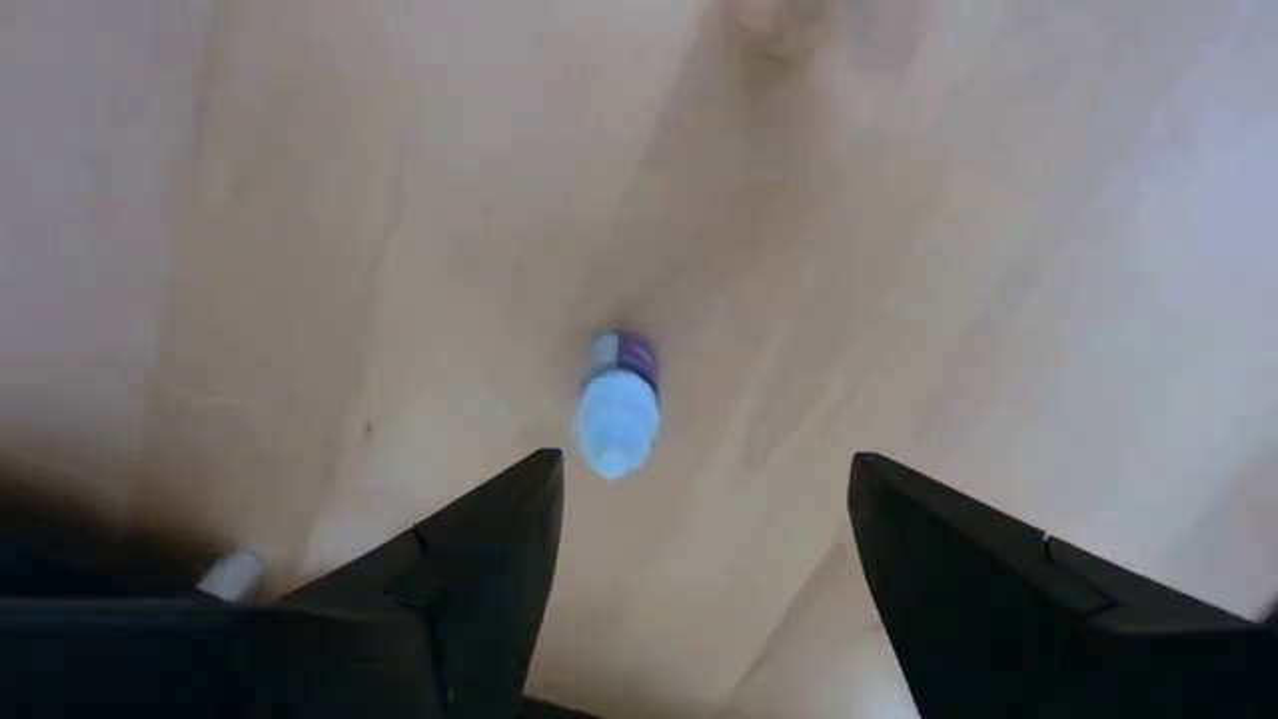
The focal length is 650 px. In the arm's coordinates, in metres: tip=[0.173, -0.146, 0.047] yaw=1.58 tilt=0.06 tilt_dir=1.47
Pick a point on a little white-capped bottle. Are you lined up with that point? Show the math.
Little white-capped bottle: at (618, 408)
Going straight down, the gripper lands at: (672, 360)
Gap right in the image ~ -0.014 m
Gap up in the image ~ 0.001 m
Image right, in the arm's axes = (cos(yaw), sin(yaw)) = (cos(1.58), sin(1.58)) = (-0.009, 1.000)
Image up, in the arm's axes = (-sin(yaw), cos(yaw)) = (-1.000, -0.009)
Move = gap right * image right + gap up * image up = -0.014 * (-0.009, 1.000) + 0.001 * (-1.000, -0.009) = (-0.001, -0.014) m
Target = tip + move = (0.173, -0.146) + (-0.001, -0.014) = (0.172, -0.160) m
Length of the move = sqrt((-0.001)**2 + (-0.014)**2) = 0.014 m
Lined up (within 0.02 m)? 0.014 < 0.02, so yes
